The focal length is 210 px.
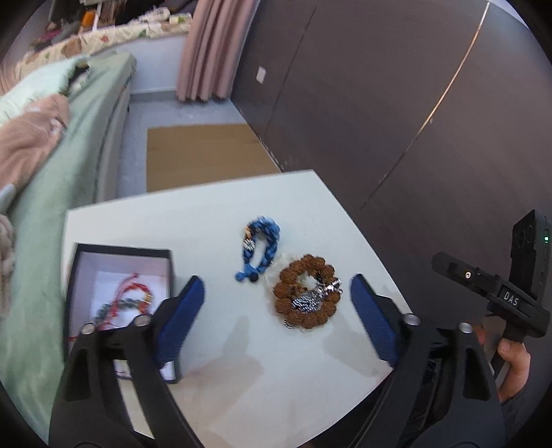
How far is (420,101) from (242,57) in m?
1.403

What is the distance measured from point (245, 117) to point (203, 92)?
395mm

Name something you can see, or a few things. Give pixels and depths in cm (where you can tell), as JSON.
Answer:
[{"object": "white table", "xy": [214, 214], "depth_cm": 28.2}, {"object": "brown bead bracelet", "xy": [305, 296]}, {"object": "blue braided bracelet", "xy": [260, 246]}, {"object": "dark panelled wall", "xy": [397, 103], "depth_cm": 52.3}, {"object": "black open box", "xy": [119, 303], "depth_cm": 16.4}]

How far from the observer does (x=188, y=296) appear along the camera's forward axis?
8.7 cm

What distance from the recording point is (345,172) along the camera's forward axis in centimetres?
78.0

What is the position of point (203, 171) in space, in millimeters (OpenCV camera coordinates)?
(-351, -241, 961)

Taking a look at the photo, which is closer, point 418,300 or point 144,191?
point 418,300

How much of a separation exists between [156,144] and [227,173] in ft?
1.533

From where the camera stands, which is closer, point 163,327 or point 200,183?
point 163,327

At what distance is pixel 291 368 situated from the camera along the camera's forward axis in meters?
0.188

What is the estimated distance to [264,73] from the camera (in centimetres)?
108.4

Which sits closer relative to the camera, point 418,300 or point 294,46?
point 418,300

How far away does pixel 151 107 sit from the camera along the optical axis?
3.970 feet

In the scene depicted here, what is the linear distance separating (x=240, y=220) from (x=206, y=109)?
1.450 metres

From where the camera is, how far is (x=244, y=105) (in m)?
1.360

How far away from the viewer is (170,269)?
165 mm

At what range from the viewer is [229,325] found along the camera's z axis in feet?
0.660

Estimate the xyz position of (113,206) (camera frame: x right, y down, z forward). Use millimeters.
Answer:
(-225, -21, 231)
